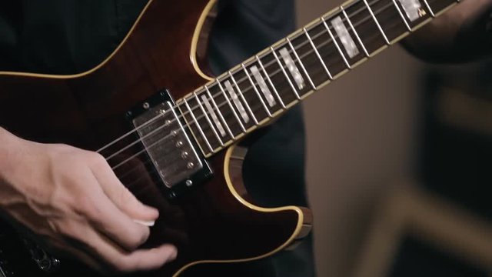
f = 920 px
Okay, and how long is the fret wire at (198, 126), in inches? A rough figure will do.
approx. 2in
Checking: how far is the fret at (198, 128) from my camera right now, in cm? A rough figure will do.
approx. 79cm
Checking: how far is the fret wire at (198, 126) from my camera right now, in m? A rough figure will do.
approx. 0.79m
